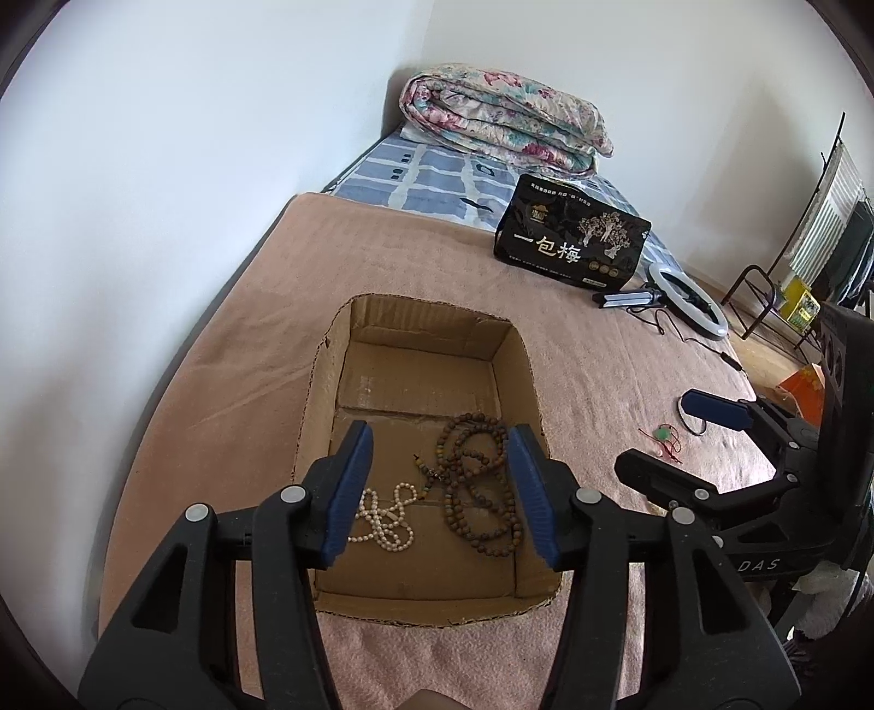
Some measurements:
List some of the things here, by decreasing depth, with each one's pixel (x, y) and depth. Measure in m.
folded floral quilt: [510, 118]; 0.900 m
white ring light: [675, 285]; 0.713 m
black package: [557, 230]; 0.471 m
cardboard box: [404, 367]; 0.330 m
brown wooden bead necklace: [458, 466]; 0.270 m
white bead necklace: [383, 522]; 0.224 m

